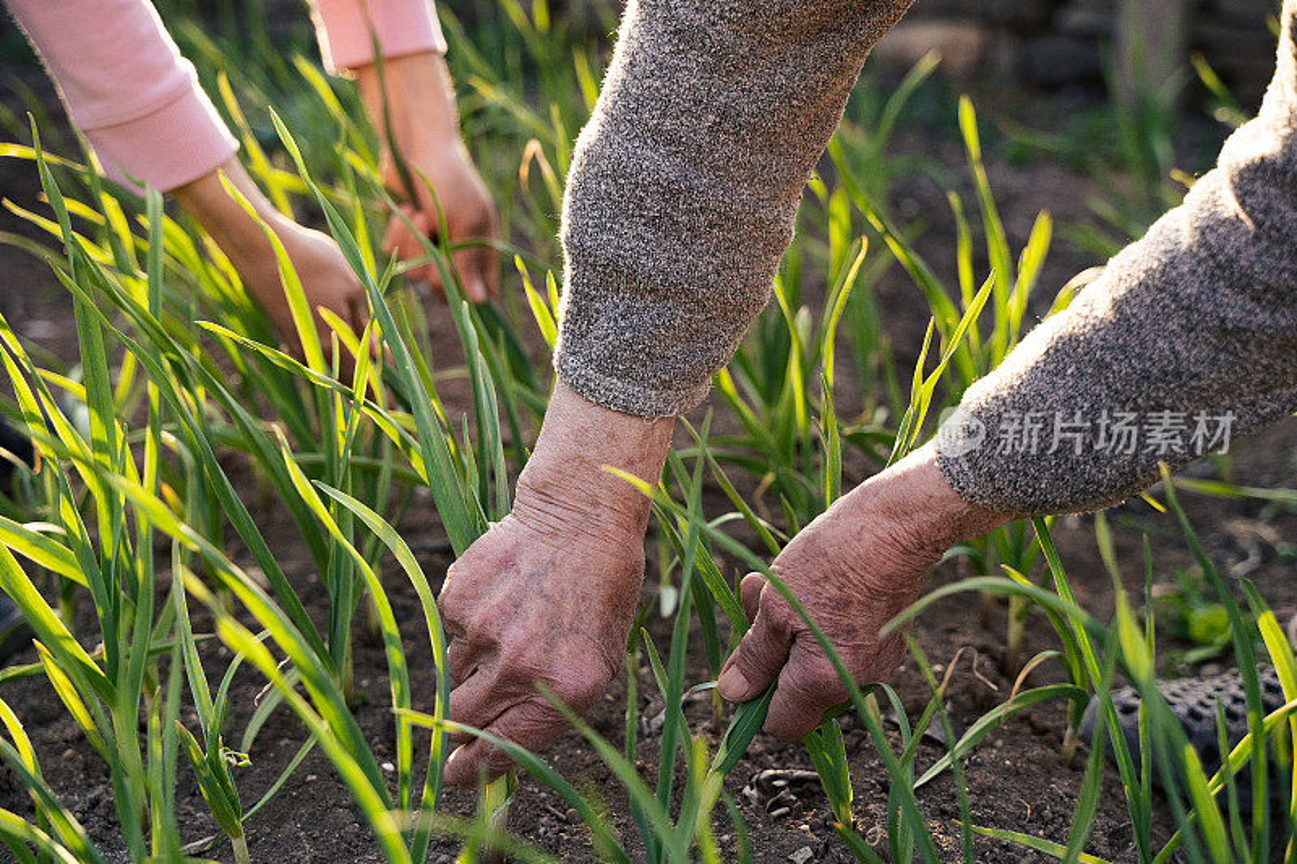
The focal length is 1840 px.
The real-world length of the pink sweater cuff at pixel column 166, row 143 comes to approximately 3 inches.
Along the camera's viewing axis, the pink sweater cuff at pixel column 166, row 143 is 46 inches out.
